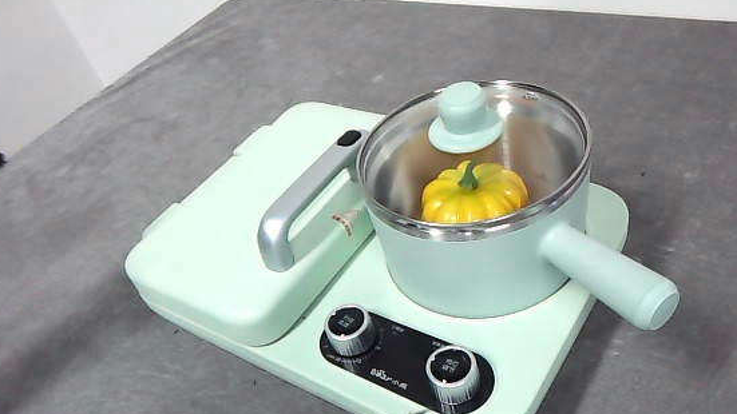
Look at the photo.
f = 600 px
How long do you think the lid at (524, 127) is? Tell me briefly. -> Lengthwise, the lid at (524, 127) comes in at around 15.4 centimetres.
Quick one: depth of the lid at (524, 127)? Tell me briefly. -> Relative to the camera, the lid at (524, 127) sits at a depth of 43.2 centimetres.
